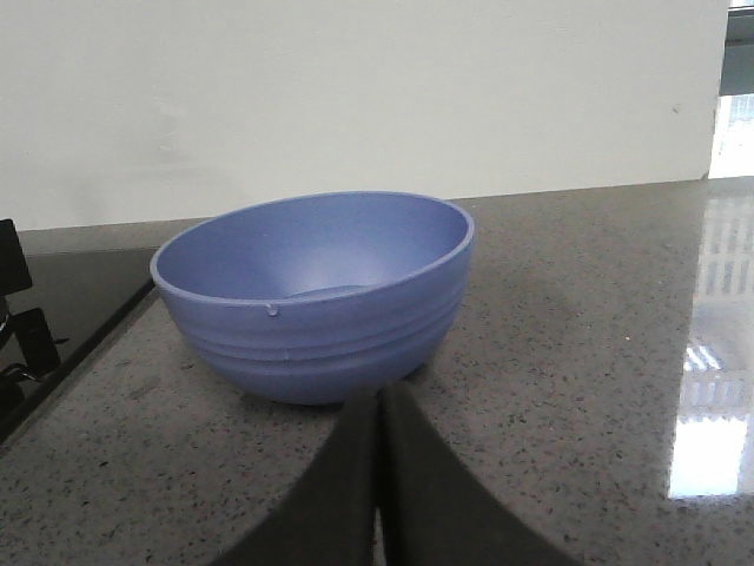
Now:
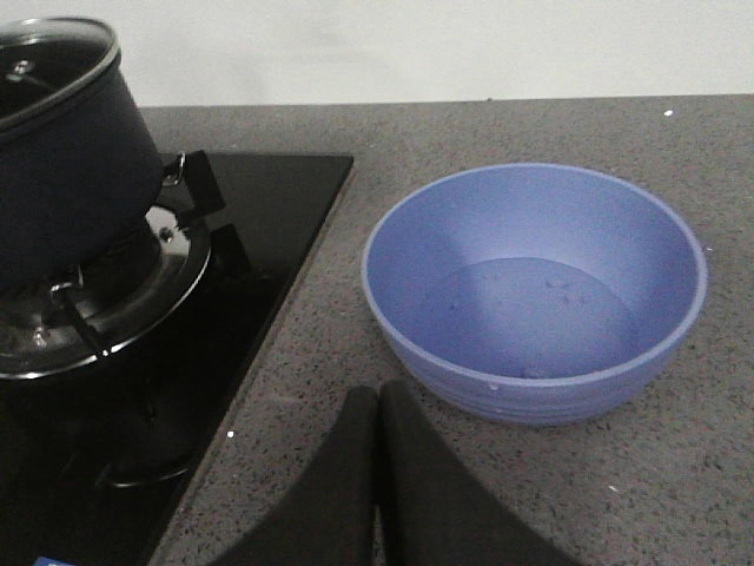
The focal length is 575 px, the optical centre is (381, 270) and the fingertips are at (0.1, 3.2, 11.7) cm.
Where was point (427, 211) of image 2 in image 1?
[233, 237]
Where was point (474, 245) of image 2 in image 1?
[290, 278]
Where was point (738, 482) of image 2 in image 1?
[541, 429]
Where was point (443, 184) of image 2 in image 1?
[248, 211]
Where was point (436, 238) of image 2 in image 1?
[248, 265]
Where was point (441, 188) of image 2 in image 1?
[246, 215]
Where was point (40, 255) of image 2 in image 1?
out of view
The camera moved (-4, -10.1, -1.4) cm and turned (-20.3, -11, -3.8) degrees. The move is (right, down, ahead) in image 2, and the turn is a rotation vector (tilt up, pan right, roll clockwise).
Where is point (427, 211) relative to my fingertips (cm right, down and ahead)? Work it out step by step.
In image 1: (233, 237)
Lens distortion: small
Without the rotation = (233, 237) rotated by (20.3, 11, 3.8) degrees = (349, 16)
Disparity in y = 16 - 211 = -195 px
Pixels from centre = 16 - 270 = -254 px
Depth = (focal length * move down - pixels from centre * move ahead) / disparity = (575 * (-10.1) - (-254) * (-1.4)) / (-195) = (-5807.5 - 355.6) / (-195) = -6163.1 / (-195) = 31.6 cm
Right of the camera = (x - centre x) * depth / focal length = (427 - 381) * 31.6 / 575 = 2.5 cm
Down from the camera = (y - centre y) * depth / focal length = (211 - 270) * 31.6 / 575 = -3.2 cm
From the fingertips = (right, down, depth) - fingertips = (2.5, -3.2, 31.6) - (0.1, 3.2, 11.7) = (2.4, -6.4, 19.9) cm
Between the fingers? no
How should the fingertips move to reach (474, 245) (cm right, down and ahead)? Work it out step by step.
In image 1: (290, 278)
Lens distortion: small
Without the rotation = (290, 278) rotated by (20.3, 11, 3.8) degrees = (407, 64)
Disparity in y = 64 - 245 = -181 px
Pixels from centre = 64 - 270 = -206 px
Depth = (focal length * move down - pixels from centre * move ahead) / disparity = (575 * (-10.1) - (-206) * (-1.4)) / (-181) = (-5807.5 - 288.4) / (-181) = -6095.9 / (-181) = 33.7 cm
Right of the camera = (x - centre x) * depth / focal length = (474 - 381) * 33.7 / 575 = 5.5 cm
Down from the camera = (y - centre y) * depth / focal length = (245 - 270) * 33.7 / 575 = -1.5 cm
From the fingertips = (right, down, depth) - fingertips = (5.5, -1.5, 33.7) - (0.1, 3.2, 11.7) = (5.4, -4.7, 22.0) cm
Between the fingers? no
